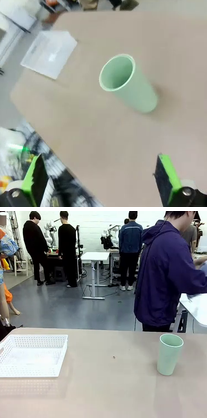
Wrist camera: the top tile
depth of the spot at pixel 160,149
(a) 0.938 m
(b) 0.464 m
Answer:
b
Estimate the real-world distance between the spot at pixel 148,123 and the cup near 133,88.
(a) 0.949 m
(b) 0.138 m
(c) 0.263 m
(d) 0.499 m
Answer:
b
Would the cup near 133,88 be more than 0.2 m from the camera in this shot?
(a) No
(b) Yes
Answer:
b
From the camera's point of view, which is nearer: the spot at pixel 185,97 or the spot at pixel 33,53?
(a) the spot at pixel 185,97
(b) the spot at pixel 33,53
Answer:
a
Estimate how far from the lens the spot at pixel 148,123 is.
(a) 2.092 m
(b) 0.253 m
(c) 0.512 m
(d) 1.035 m
Answer:
c
Pick the farther one: the spot at pixel 116,155 or the spot at pixel 89,51.
(a) the spot at pixel 89,51
(b) the spot at pixel 116,155
Answer:
a
Quick one: depth of the spot at pixel 155,18?
(a) 1.202 m
(b) 0.633 m
Answer:
b
Kindly provide the distance between the spot at pixel 33,53 and the spot at pixel 116,155.
(a) 0.735 m
(b) 1.143 m
(c) 0.473 m
Answer:
a
